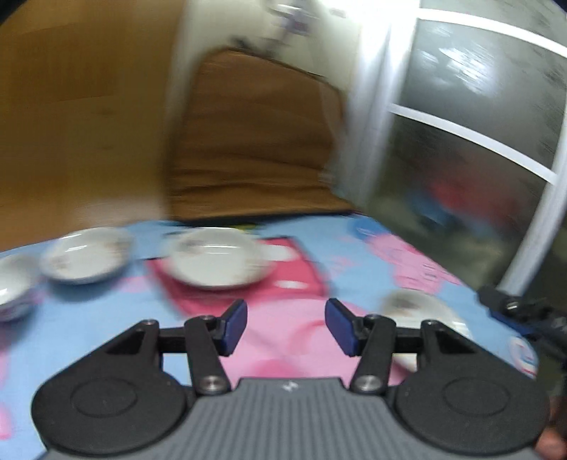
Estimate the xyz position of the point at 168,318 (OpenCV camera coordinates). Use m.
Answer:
(-0.104, 0.065, 0.202)

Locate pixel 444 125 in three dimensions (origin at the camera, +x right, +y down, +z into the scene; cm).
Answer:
(32.9, -25.3, 45.4)

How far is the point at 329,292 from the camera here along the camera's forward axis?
0.273 m

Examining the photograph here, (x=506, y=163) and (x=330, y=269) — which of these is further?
(x=506, y=163)

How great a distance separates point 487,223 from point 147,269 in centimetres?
58.9

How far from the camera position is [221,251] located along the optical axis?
11.88 inches

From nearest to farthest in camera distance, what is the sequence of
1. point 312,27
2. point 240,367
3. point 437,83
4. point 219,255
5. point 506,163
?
point 240,367, point 219,255, point 312,27, point 506,163, point 437,83

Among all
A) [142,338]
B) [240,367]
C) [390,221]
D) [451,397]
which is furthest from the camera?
[390,221]

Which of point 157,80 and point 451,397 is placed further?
point 157,80

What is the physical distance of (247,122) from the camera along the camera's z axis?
408 millimetres

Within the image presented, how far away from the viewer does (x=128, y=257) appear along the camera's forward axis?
0.259 m

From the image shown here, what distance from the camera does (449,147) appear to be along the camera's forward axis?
0.460m

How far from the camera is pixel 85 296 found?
193 mm

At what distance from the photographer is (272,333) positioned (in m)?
0.213

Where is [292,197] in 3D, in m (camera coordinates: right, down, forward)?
(0.003, -0.083, 0.477)

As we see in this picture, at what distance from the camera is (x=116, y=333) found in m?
0.173

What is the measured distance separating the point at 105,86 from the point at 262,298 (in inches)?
14.27

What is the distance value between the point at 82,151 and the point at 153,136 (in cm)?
11.9

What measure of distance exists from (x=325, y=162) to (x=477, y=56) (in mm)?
439

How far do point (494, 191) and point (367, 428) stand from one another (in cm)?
54.8

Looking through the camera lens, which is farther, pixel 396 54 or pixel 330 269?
pixel 396 54

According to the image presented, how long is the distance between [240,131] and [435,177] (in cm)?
41.9

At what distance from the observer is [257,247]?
30.5 cm
